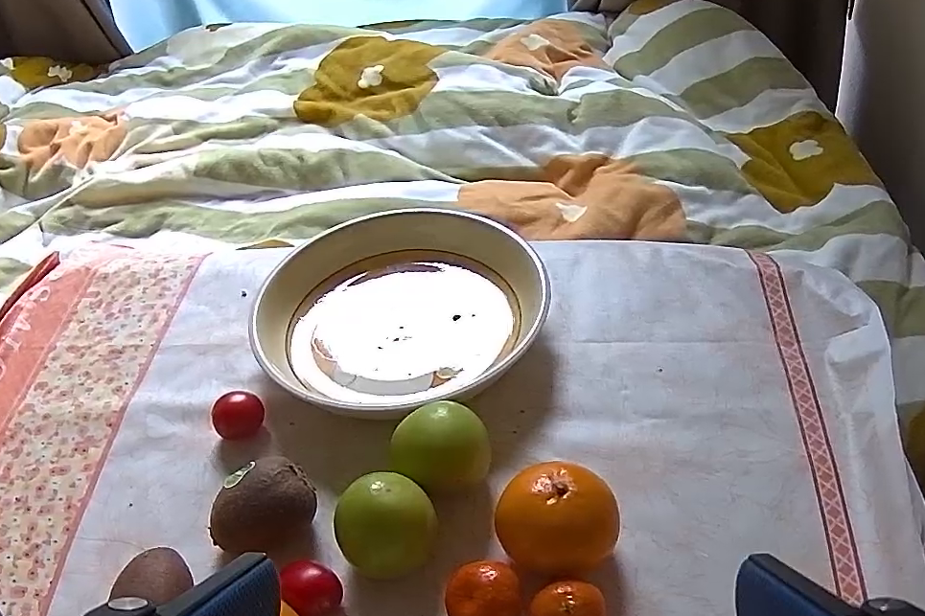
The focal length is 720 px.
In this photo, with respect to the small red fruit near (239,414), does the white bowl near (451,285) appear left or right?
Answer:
right
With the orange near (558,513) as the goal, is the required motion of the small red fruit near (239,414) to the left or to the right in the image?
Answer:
right
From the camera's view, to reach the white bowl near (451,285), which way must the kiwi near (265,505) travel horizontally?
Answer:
right
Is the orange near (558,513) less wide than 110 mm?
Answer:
Yes
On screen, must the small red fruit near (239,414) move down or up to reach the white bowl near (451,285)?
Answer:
up
